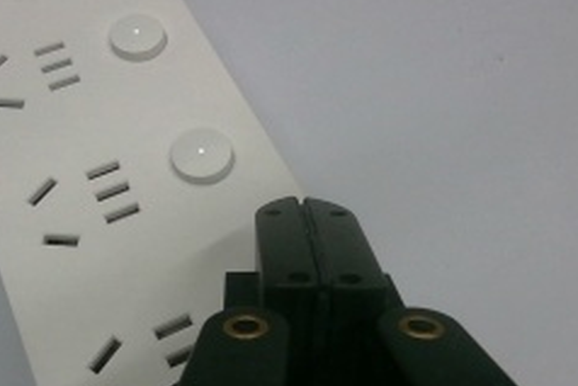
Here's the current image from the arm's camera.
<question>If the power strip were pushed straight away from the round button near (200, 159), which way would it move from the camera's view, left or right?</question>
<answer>Left.</answer>
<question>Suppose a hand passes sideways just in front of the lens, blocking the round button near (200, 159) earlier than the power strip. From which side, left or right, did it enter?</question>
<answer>Right.</answer>
